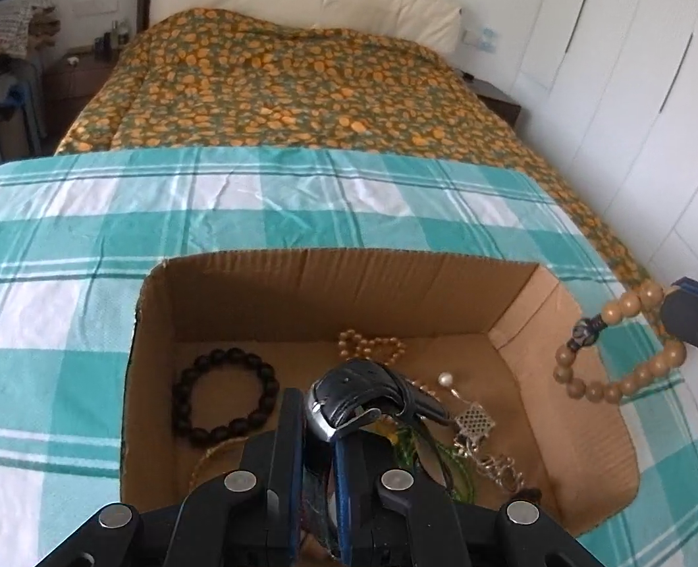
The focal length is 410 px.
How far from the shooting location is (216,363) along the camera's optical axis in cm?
27.5

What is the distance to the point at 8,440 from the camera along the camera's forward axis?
7.64 inches

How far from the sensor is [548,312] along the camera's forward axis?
0.305 m

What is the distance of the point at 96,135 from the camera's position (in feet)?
3.244

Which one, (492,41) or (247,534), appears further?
(492,41)

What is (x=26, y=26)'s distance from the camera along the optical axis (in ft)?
3.827

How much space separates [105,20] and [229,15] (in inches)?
30.26

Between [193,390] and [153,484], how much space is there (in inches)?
3.66

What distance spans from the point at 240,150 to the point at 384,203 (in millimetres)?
206

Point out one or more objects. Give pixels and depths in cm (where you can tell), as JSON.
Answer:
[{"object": "checked cloth", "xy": [54, 323], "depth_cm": 27.0}, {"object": "open cardboard box", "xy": [350, 265], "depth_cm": 26.5}, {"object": "black watch", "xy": [350, 388], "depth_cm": 10.4}, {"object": "black bead bracelet", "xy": [225, 396]}, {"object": "orange-patterned cover", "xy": [291, 79], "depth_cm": 155.3}]

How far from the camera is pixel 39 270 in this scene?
0.988 ft

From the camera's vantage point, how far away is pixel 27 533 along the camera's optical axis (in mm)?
158

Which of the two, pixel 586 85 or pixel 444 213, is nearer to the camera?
pixel 444 213

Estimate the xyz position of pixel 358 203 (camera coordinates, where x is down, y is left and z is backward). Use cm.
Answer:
(-9.3, -1.2, -47.1)

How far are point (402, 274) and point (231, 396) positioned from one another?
146mm

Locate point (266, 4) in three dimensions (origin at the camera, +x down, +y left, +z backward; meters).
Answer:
(-1.385, 0.373, -1.636)

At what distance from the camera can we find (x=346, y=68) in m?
1.704

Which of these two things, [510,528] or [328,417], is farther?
[328,417]
